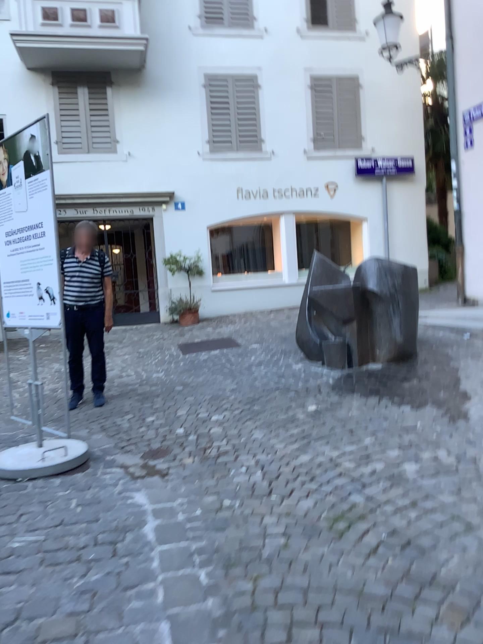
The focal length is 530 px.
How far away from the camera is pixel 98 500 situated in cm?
298

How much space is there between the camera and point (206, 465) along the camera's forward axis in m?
3.41

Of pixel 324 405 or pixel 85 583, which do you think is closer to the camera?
pixel 85 583

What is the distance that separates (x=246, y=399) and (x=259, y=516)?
2.03m

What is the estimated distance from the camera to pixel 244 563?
2.26 meters

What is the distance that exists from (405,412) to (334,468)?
3.41ft

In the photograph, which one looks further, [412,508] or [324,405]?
[324,405]

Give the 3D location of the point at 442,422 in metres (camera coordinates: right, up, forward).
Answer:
(1.38, -0.74, 3.64)

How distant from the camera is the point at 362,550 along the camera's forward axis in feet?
7.45

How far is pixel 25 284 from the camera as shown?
12.5ft

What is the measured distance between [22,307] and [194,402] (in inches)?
69.1

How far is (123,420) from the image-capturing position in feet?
15.0

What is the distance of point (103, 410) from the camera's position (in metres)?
4.91

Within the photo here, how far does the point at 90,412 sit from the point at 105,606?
2.96 metres

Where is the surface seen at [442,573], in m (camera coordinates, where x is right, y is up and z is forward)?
(0.78, -1.00, 2.06)

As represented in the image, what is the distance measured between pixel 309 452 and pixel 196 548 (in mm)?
1168

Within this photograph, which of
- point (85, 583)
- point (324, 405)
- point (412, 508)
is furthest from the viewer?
point (324, 405)

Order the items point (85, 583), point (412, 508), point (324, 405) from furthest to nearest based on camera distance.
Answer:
point (324, 405) → point (412, 508) → point (85, 583)

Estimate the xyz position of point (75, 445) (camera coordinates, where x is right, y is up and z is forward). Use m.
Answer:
(-1.15, -0.91, 3.73)

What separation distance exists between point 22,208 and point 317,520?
2823mm

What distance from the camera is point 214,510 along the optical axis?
2.78 meters

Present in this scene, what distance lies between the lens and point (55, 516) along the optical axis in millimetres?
2818
